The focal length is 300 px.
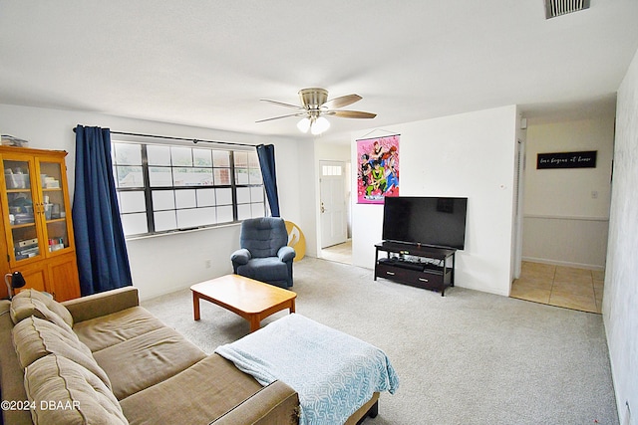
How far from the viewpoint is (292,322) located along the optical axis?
2273 millimetres

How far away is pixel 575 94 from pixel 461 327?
8.56 ft

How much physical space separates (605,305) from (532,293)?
2.90 feet

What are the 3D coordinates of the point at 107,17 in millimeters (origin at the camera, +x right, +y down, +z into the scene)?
(-1057, -975, 1503)

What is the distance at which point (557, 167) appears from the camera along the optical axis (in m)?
4.87

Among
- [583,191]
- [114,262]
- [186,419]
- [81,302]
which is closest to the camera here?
[186,419]

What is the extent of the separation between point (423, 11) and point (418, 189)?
10.3 ft

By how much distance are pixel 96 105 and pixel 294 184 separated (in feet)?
11.3

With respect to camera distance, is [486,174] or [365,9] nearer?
[365,9]

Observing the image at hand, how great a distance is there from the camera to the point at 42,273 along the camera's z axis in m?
2.89

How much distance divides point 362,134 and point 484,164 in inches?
74.9

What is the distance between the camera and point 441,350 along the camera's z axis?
2.66m

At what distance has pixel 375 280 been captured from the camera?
4473 mm

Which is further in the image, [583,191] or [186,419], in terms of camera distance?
[583,191]

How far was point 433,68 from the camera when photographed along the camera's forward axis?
2.26m

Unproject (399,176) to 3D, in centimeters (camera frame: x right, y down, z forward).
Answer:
(123, -55, 461)

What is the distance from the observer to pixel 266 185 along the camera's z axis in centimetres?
533

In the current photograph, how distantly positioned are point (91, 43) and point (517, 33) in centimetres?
250

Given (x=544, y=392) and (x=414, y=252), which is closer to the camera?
(x=544, y=392)

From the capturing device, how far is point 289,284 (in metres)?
4.25

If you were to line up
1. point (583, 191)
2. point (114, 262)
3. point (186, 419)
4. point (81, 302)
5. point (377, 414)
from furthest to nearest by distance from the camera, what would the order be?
point (583, 191)
point (114, 262)
point (81, 302)
point (377, 414)
point (186, 419)

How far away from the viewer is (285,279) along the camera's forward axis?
413 centimetres

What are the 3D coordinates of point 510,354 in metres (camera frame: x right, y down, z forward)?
(1.64, 1.22, 2.57)
